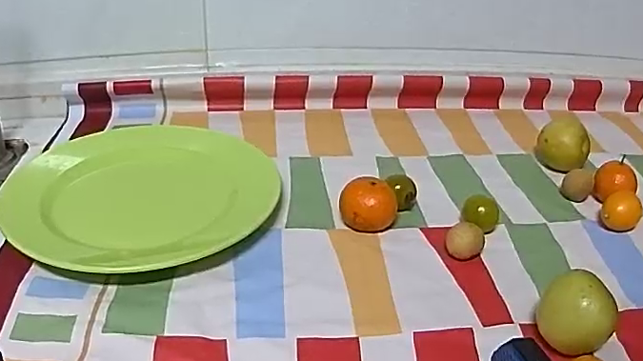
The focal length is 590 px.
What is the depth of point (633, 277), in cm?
34.7
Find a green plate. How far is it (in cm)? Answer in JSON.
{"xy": [139, 195], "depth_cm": 46.2}
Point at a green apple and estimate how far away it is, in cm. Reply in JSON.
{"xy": [578, 311], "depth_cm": 27.9}
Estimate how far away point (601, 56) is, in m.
0.604
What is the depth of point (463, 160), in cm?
51.2
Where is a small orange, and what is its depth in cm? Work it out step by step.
Pixel: (367, 204)
Edges: (338, 204), (397, 204)
Span in pixels = 397 - 338 = 59 px
Real span ~ 4.3 cm
Distance = focal length * real span / span in pixels = 590 * 4.3 / 59 = 43.0 cm
